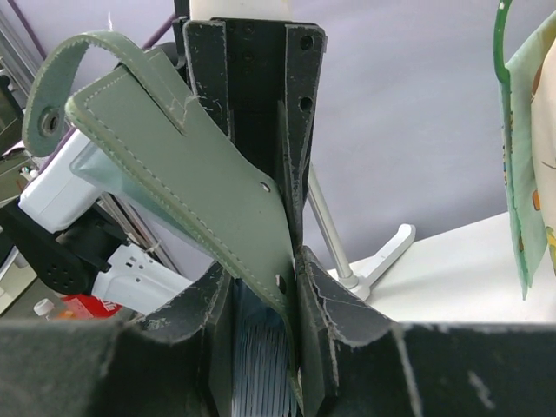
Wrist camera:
Relative to the camera, pixel (386, 325) sits at a depth of 7.3 cm.
The depth of pixel (166, 249) is 81.6 cm.
Between pixel (141, 295) and pixel (321, 126), the one lying at greater depth is pixel (321, 126).
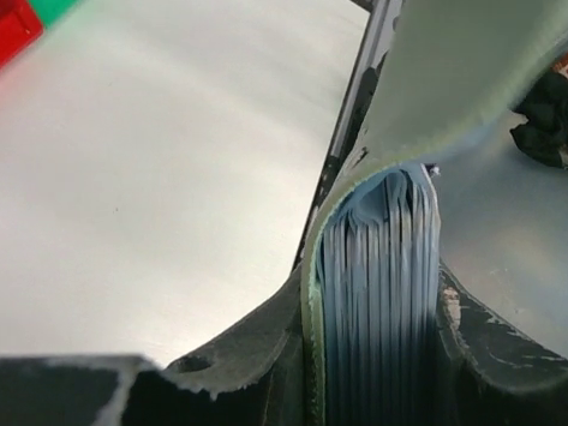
Relative to the camera, pixel (179, 303) sits at a depth of 48.5 cm.
The depth of pixel (171, 112) is 56.6 cm.
Between pixel (490, 283) and pixel (66, 43), the one lying at greater depth is pixel (490, 283).
